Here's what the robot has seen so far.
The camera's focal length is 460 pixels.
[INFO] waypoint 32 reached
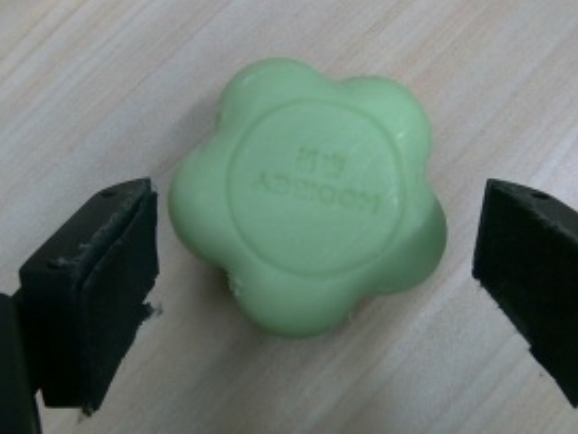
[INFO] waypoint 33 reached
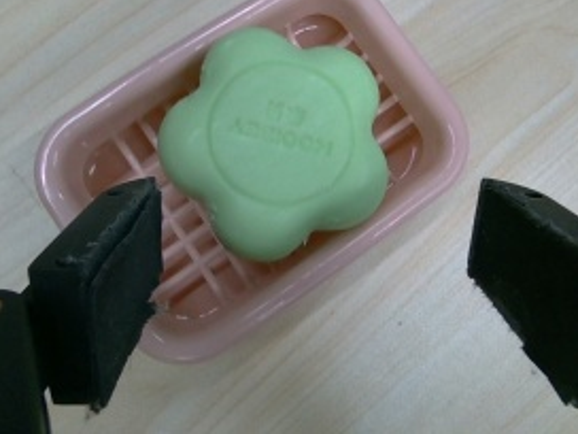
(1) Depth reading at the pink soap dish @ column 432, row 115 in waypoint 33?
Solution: Depth: 5.9 inches.
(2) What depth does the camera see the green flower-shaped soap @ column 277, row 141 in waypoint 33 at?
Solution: It's roughly 4.8 inches from the lens.
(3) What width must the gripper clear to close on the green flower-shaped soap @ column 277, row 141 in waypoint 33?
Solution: I'd put it at 2.4 inches.
